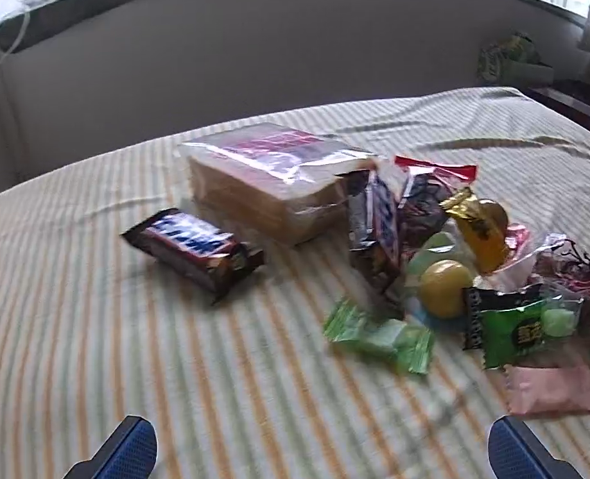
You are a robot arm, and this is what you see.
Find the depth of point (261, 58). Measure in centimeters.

71.8 centimeters

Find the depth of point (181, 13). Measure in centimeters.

61.7 centimeters

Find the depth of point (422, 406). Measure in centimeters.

13.5 centimeters

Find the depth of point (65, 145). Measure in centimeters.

67.7 centimeters

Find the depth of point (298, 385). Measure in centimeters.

14.6 centimeters

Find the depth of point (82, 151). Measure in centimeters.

69.6 centimeters

